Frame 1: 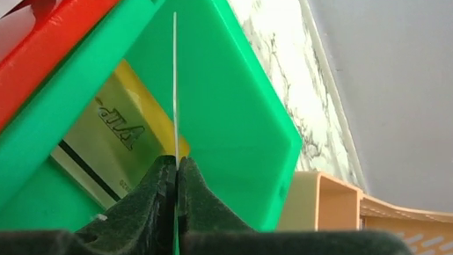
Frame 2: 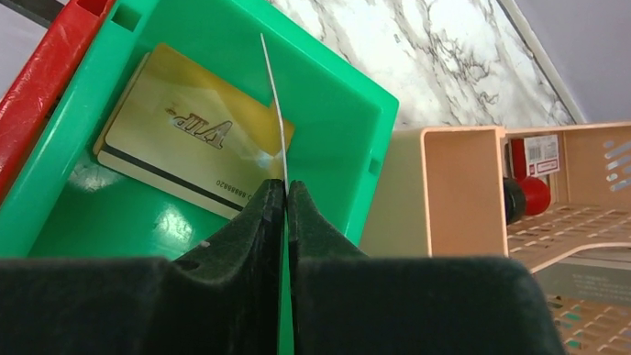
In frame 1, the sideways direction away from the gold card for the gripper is right.
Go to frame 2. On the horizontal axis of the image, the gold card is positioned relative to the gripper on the left.
